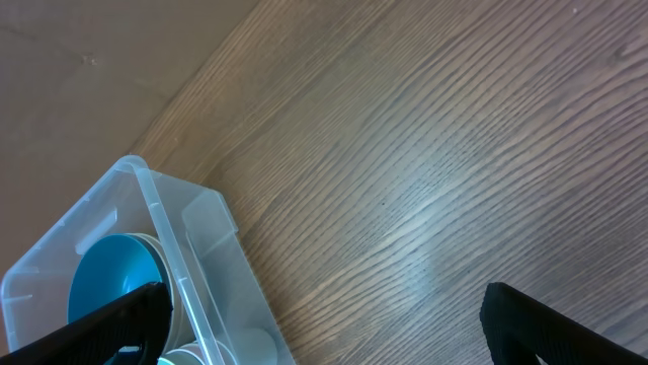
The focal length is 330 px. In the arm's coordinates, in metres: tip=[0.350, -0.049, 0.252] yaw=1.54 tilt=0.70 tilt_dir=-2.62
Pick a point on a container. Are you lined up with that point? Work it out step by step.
Container: at (115, 201)
Spot straight below the gripper: (425, 252)
Offset right in the image ≈ -0.345 m
Offset up in the image ≈ 0.053 m
Image right, in the arm's axes = (cos(yaw), sin(yaw)) = (cos(1.54), sin(1.54)) = (0.031, 1.000)
Image up, in the arm's axes = (-sin(yaw), cos(yaw)) = (-1.000, 0.031)
Move = offset right · image right + offset up · image up = -0.345 · (0.031, 1.000) + 0.053 · (-1.000, 0.031) = (-0.064, -0.343) m
New position = tip + move = (0.350, -0.049) + (-0.064, -0.343) = (0.286, -0.392) m
Length of the move = √((-0.064)² + (-0.343)²) = 0.349 m
Lined up (within 0.02 m)? 0.349 ≥ 0.02, so no
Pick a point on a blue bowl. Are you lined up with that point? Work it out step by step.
Blue bowl: at (119, 265)
Spot straight below the gripper: (425, 252)
Offset right in the image ≈ -0.382 m
Offset up in the image ≈ -0.027 m
Image right, in the arm's axes = (cos(yaw), sin(yaw)) = (cos(1.54), sin(1.54)) = (0.031, 1.000)
Image up, in the arm's axes = (-sin(yaw), cos(yaw)) = (-1.000, 0.031)
Move = offset right · image right + offset up · image up = -0.382 · (0.031, 1.000) + (-0.027) · (-1.000, 0.031) = (0.015, -0.383) m
New position = tip + move = (0.350, -0.049) + (0.015, -0.383) = (0.365, -0.432) m
Length of the move = √(0.015² + (-0.383)²) = 0.383 m
Lined up (within 0.02 m)? 0.383 ≥ 0.02, so no
